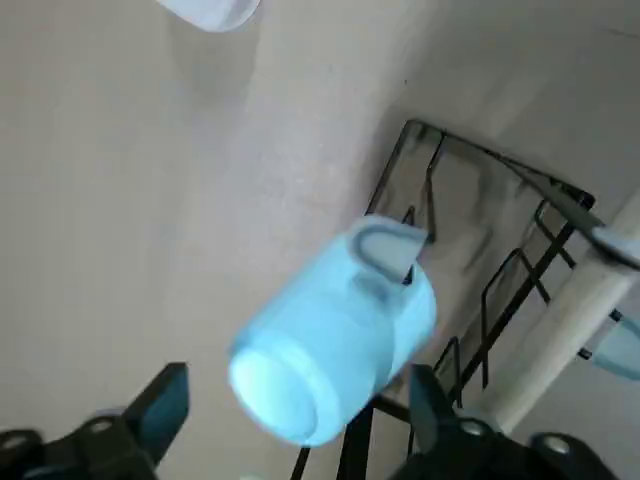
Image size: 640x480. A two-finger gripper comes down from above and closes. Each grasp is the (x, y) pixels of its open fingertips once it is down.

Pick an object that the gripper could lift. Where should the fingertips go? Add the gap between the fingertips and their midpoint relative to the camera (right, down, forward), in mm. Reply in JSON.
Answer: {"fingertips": [[456, 404], [459, 342]], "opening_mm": 61, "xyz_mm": [113, 107, 319]}

